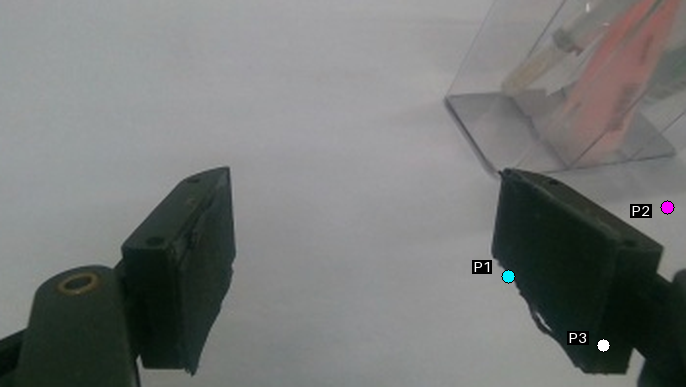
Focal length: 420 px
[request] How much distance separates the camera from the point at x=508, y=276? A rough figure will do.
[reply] 0.17 metres
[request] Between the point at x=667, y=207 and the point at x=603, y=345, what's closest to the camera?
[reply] the point at x=603, y=345
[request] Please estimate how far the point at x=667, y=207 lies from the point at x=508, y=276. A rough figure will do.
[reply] 0.11 metres
